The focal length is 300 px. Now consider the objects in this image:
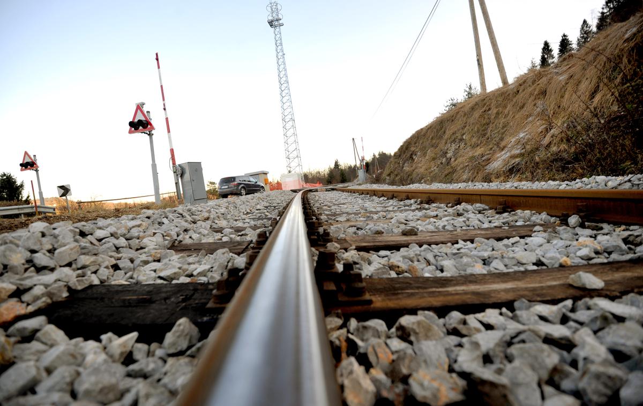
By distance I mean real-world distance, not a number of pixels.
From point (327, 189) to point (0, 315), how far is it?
14671mm

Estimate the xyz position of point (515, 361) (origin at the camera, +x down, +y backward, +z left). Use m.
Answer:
(0.36, -0.68, -0.44)

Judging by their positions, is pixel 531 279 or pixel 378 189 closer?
pixel 531 279

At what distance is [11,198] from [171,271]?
24616mm

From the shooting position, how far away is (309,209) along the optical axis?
3678 mm

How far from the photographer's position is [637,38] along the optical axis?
4934 mm

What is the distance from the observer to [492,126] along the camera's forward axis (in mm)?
9258

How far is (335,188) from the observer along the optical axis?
14.7 metres

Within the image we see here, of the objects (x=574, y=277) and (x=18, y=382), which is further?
(x=574, y=277)

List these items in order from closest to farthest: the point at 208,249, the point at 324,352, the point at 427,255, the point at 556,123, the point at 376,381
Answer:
the point at 324,352 → the point at 376,381 → the point at 427,255 → the point at 208,249 → the point at 556,123

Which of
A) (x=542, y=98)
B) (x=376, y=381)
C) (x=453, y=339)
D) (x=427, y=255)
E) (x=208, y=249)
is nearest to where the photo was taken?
(x=376, y=381)

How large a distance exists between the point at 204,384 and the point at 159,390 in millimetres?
344

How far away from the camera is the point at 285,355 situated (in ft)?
1.68

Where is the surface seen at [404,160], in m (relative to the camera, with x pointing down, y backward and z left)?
(-2.05, -14.86, -4.04)

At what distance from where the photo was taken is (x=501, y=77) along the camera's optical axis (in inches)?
421

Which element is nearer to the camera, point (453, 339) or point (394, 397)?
point (394, 397)

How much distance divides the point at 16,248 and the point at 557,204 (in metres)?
3.51

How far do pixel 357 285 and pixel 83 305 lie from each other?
1035 millimetres

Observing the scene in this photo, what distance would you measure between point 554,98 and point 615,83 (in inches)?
75.5

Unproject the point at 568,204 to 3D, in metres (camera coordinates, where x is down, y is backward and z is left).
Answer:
(0.01, -2.34, -1.90)

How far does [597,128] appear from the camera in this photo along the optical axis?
470 centimetres

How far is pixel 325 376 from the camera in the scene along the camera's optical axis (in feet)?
1.60

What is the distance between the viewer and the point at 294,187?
2534 cm
